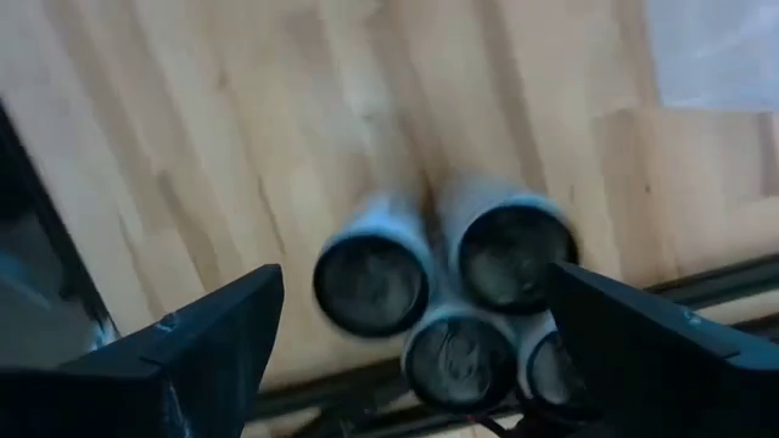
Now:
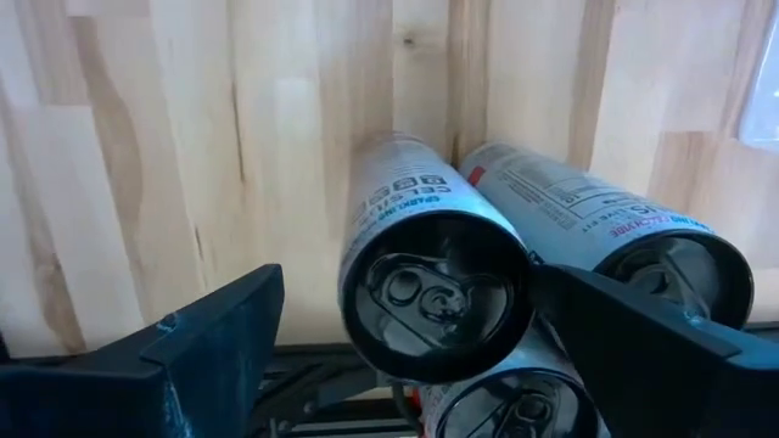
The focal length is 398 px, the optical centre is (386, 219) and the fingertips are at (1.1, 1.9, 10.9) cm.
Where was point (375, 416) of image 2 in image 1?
[420, 417]
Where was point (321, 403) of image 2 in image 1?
[377, 405]
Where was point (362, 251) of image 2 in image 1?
[315, 269]
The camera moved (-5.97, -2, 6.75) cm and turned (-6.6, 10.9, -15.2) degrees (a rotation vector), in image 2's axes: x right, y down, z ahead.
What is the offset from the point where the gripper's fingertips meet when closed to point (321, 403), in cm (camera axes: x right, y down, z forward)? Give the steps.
Match in image 1: (377, 405)
Lens distortion: small
Without the rotation = (377, 405) rotated by (6.6, -10.9, 15.2) degrees = (260, 339)
Shift in y = 339 − 403 = -64 px
Pixels from centre = 339 − 219 = 120 px
Depth = (focal length × move down − pixels from centre × move ahead) / shift = (398 × (-2) − 120 × 6.75) / (-64) = (-796 − 810) / (-64) = -1606 / (-64) = 25.1 cm
Right of the camera = (x − centre x) × depth / focal length = (321 − 386) × 25.1 / 398 = -4.1 cm
Down from the camera = (y − centre y) × depth / focal length = (403 − 219) × 25.1 / 398 = 11.6 cm
Offset = (right, down, depth) − fingertips = (-4.1, 11.6, 25.1) − (1.1, 1.9, 10.9) = (-5.2, 9.7, 14.2) cm
If I closed now, would that point be between the fingertips? no
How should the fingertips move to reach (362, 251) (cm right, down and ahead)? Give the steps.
Match in image 1: (315, 269)
Lens distortion: small
Without the rotation = (315, 269) rotated by (6.6, -10.9, 15.2) degrees = (229, 193)
Shift in x = 229 − 362 = -133 px
Pixels from centre = 229 − 386 = -157 px
Depth = (focal length × move right − pixels from centre × move ahead) / shift = (398 × (-5.97) − (-157) × 6.75) / (-133) = (-2376.06 − (-1059.75)) / (-133) = -1316.31 / (-133) = 9.9 cm
Right of the camera = (x − centre x) × depth / focal length = (362 − 386) × 9.9 / 398 = -0.6 cm
Down from the camera = (y − centre y) × depth / focal length = (251 − 219) × 9.9 / 398 = 0.8 cm
Offset = (right, down, depth) − fingertips = (-0.6, 0.8, 9.9) − (1.1, 1.9, 10.9) = (-1.7, -1.1, -1.0) cm
If I closed now, would that point be between the fingertips? maybe
